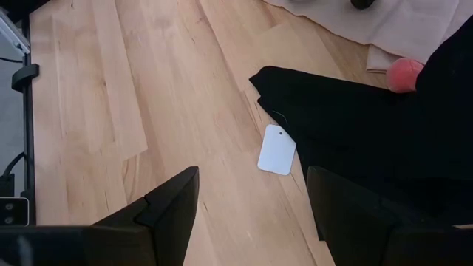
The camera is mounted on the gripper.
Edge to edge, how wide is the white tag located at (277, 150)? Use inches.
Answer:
For the white tag located at (277, 150), the width is 1.4 inches.
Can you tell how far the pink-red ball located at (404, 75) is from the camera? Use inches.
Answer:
The distance from the camera to the pink-red ball located at (404, 75) comes out to 8.8 inches.
